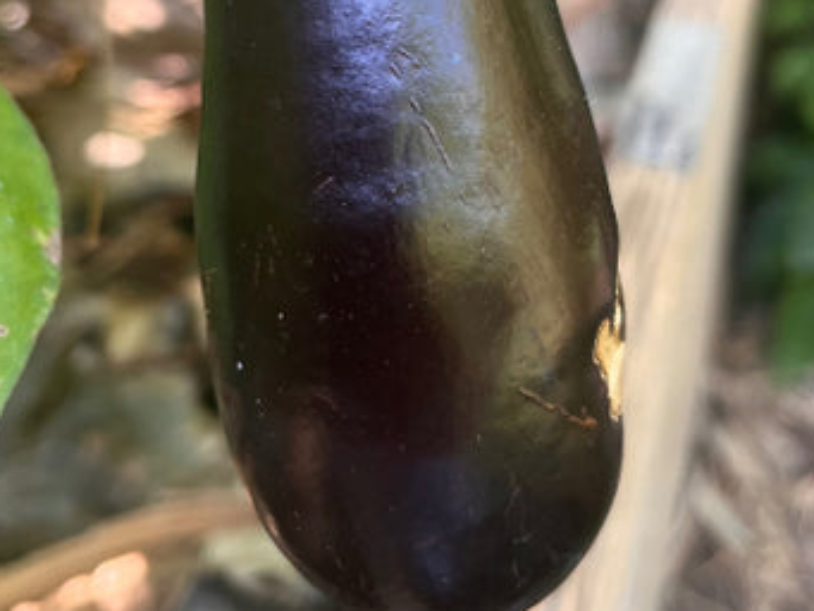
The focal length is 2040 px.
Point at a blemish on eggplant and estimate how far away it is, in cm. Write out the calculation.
Position in the image: (562, 411)
Opposite edges: (519, 390), (597, 428)
Size in the image = √((597 - 519)² + (428 - 390)²) = 87 px
Physical size ≈ 1.4 cm
Depth = focal length × physical size / size in the image = 2040 × 1.4 / 87 = 32.8 cm
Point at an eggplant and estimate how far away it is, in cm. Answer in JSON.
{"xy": [404, 182], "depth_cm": 30.0}
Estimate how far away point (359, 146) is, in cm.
30.0
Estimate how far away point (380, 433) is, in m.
0.305
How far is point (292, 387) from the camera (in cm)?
30.9
